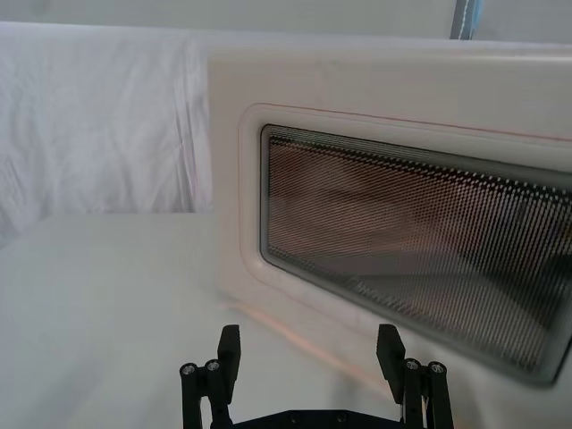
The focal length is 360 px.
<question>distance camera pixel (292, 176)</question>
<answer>28.0 cm</answer>
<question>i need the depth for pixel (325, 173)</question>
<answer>26.1 cm</answer>
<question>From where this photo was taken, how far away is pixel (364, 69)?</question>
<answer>21.1 cm</answer>
